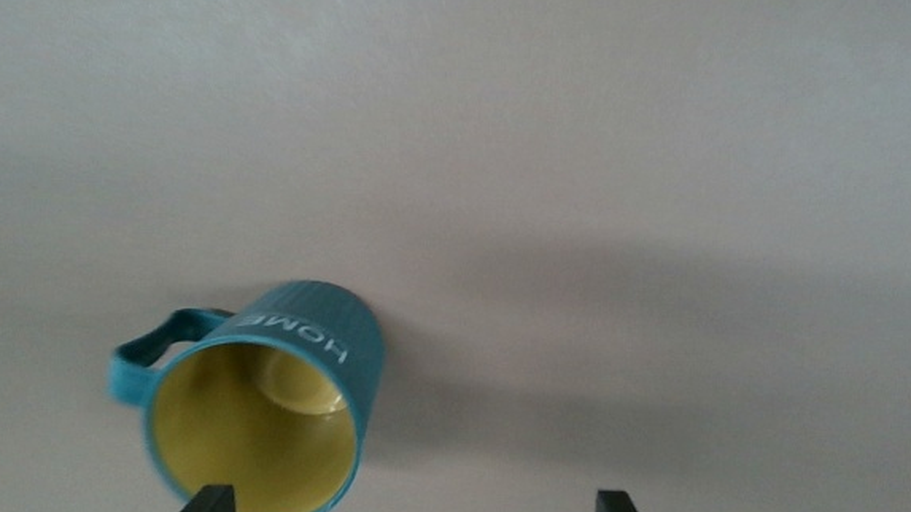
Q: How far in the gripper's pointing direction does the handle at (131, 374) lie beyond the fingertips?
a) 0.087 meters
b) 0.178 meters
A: a
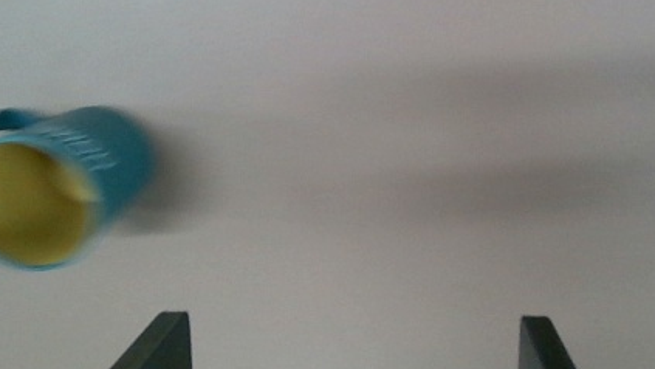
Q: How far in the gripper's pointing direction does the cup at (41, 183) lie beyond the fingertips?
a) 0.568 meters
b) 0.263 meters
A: b
